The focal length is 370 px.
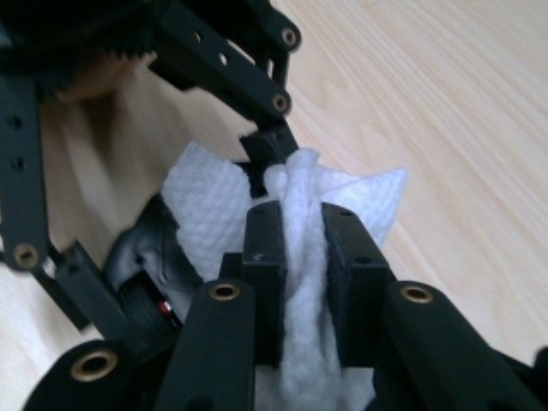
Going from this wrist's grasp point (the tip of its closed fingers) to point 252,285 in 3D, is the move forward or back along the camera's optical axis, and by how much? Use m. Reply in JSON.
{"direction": "back", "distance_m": 0.043}

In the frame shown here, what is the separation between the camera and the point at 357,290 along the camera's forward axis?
0.228ft

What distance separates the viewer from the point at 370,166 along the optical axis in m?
0.190

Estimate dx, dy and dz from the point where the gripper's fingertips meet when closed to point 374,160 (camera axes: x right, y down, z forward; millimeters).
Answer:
(46, -30, 80)

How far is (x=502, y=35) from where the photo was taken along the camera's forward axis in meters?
0.279

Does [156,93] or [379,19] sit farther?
[379,19]

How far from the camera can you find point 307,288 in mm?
80

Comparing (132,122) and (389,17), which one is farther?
(389,17)

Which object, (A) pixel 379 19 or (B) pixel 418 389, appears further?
(A) pixel 379 19

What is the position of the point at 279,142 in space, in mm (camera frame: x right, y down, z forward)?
(2, -22, 130)

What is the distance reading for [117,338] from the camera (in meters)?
0.106

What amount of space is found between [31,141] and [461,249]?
0.171 meters

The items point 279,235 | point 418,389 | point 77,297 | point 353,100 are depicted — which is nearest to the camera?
point 418,389

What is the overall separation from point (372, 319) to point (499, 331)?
11.4 centimetres

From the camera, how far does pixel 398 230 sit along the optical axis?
17.2 cm

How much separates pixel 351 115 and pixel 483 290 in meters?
0.108

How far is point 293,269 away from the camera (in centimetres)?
8.3

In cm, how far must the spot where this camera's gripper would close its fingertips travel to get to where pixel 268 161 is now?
3.2

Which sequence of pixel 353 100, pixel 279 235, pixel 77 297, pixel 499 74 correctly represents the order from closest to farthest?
pixel 279 235 → pixel 77 297 → pixel 353 100 → pixel 499 74

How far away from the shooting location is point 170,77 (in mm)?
146

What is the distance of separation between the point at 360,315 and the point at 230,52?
0.087 metres

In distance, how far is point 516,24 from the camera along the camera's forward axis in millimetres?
290

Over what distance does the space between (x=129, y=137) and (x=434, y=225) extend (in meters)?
0.150

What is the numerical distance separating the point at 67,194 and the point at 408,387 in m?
0.150

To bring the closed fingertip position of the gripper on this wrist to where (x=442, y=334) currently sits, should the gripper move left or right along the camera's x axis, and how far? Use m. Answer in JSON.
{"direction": "right", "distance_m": 0.020}

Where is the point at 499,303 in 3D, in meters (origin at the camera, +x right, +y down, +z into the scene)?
(0.095, 0.042, 0.160)

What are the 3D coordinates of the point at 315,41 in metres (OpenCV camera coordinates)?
(0.027, -0.105, 0.239)
